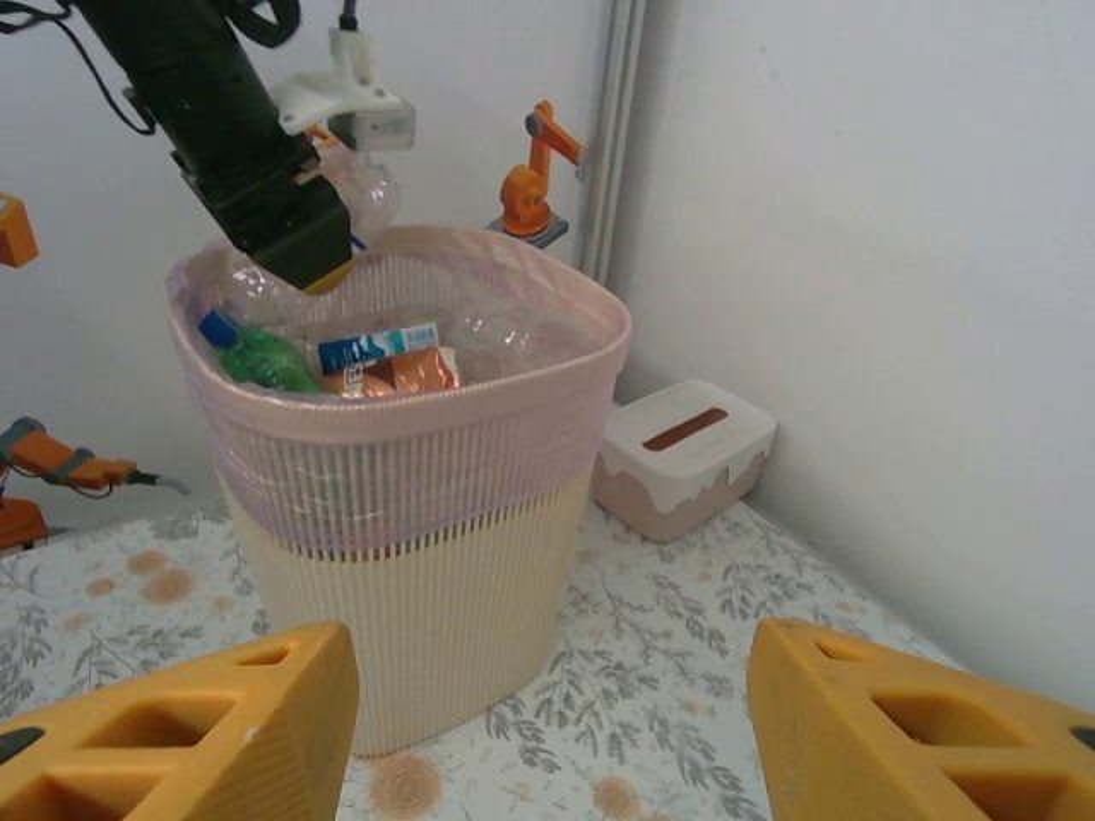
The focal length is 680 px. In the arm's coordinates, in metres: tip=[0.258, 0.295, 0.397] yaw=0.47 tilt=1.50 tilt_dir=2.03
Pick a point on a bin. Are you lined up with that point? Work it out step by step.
Bin: pixel (413, 567)
Going straight down, the gripper lands: below the picture
Gap right in the picture ≈ -0.056 m
Gap up in the picture ≈ 0.214 m
Picture right, in the arm's axes = (cos(yaw), sin(yaw)) = (cos(0.47), sin(0.47)) = (0.892, 0.453)
Picture up, in the arm's axes = (-sin(yaw), cos(yaw)) = (-0.453, 0.892)
Move = gap right × picture right + gap up × picture up = -0.056 × (0.892, 0.453) + 0.214 × (-0.453, 0.892) = (-0.147, 0.166) m
Target = tip + move = (0.258, 0.295) + (-0.147, 0.166) = (0.111, 0.461) m
Distance to move = √((-0.147)² + 0.166²) = 0.222 m
Lined up (within 0.02 m)? 0.222 ≥ 0.02, so no
